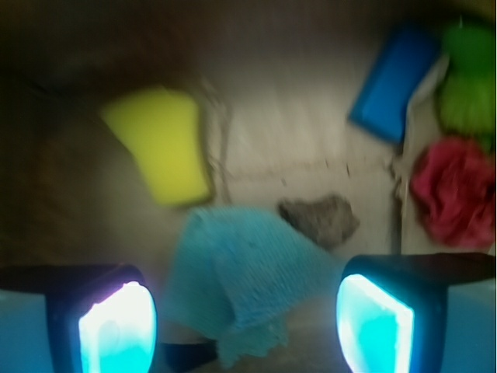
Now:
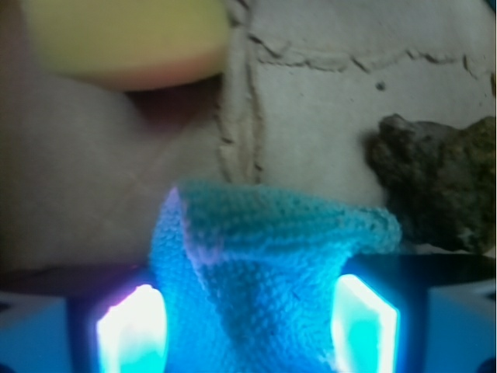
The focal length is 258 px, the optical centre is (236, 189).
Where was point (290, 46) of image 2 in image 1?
[241, 173]
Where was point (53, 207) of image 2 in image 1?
[152, 247]
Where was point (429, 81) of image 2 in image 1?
[308, 177]
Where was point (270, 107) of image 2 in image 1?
[236, 199]
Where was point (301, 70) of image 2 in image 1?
[247, 182]
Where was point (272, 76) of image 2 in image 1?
[235, 186]
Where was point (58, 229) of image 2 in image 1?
[154, 256]
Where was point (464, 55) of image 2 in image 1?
[328, 160]
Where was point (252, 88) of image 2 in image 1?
[228, 193]
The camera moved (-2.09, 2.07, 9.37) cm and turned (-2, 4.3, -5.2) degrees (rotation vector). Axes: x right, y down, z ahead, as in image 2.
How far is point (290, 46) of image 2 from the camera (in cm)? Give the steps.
In image 1: (241, 173)
Lens distortion: small
Without the rotation = (241, 173) rotated by (2, -4.3, 5.2) degrees = (223, 164)
Parallax in y = 164 - 46 = 118 px
Pixels from centre = 164 - 189 = -25 px
Depth = (focal length × move down - pixels from centre × move ahead) / parallax = (258 × 2.07 - (-25) × 9.37) / 118 = (534.06 - (-234.25)) / 118 = 768.31 / 118 = 6.5 cm
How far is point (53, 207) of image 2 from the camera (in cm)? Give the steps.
In image 1: (152, 247)
Lens distortion: too large to triangulate
Depth by eye ≈ 6.3 cm
